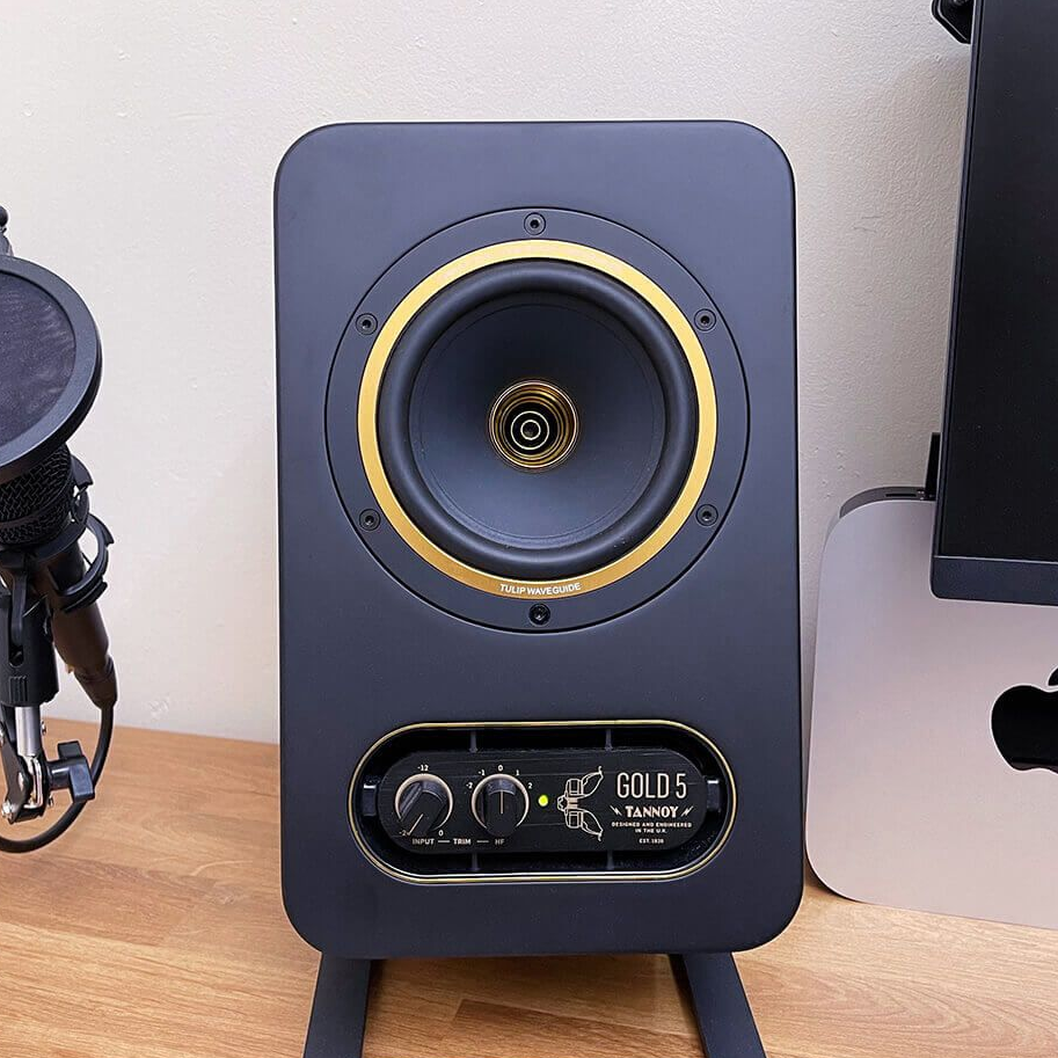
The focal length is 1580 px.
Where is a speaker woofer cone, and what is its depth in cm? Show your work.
Position in the image: (530, 425)
Opposite edges: (366, 460), (710, 380)
Size in the image = √((710 − 366)² + (460 − 380)²) = 353 px
Actual size ≈ 13.3 cm
Distance from the camera = focal length × actual size / size in the image = 1580 × 13.3 / 353 = 59.5 cm
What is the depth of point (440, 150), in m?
0.591
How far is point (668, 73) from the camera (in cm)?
76.7
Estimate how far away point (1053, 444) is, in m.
0.615
